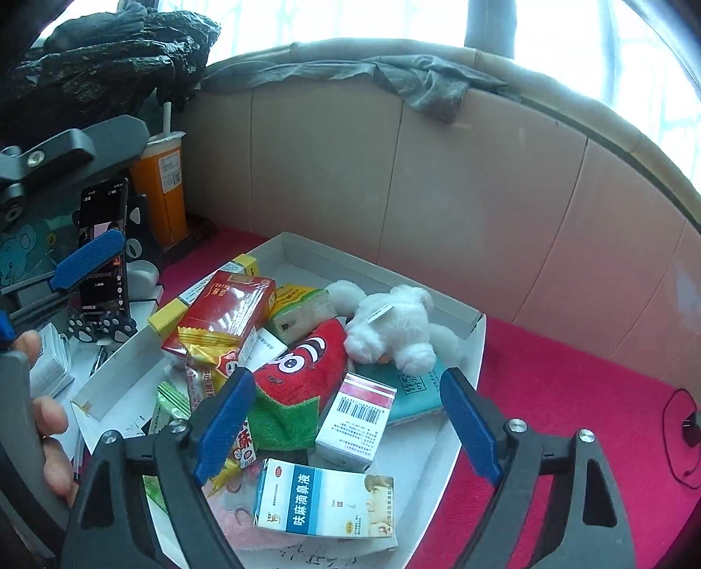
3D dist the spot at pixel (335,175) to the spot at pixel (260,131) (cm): 12.3
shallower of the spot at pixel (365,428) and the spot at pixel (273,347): spot at pixel (365,428)
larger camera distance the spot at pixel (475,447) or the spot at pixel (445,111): spot at pixel (445,111)
